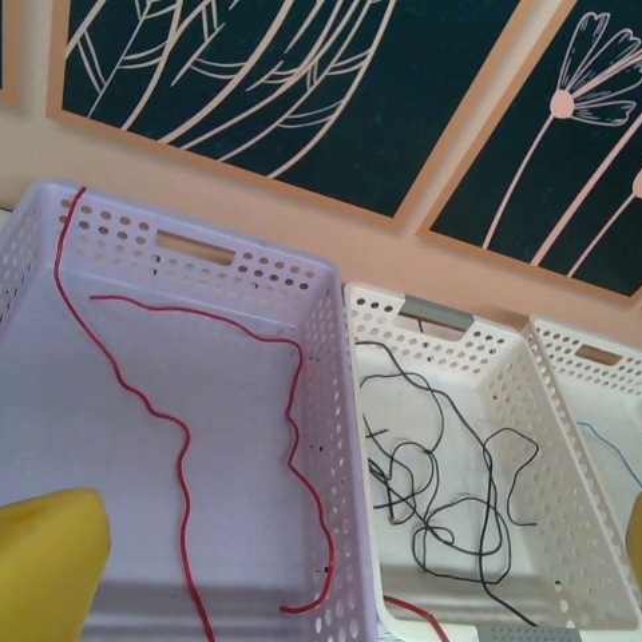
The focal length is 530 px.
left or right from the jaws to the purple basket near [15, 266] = left
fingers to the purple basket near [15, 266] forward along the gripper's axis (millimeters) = 289
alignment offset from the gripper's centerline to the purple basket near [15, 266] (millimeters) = left: 253 and down: 60
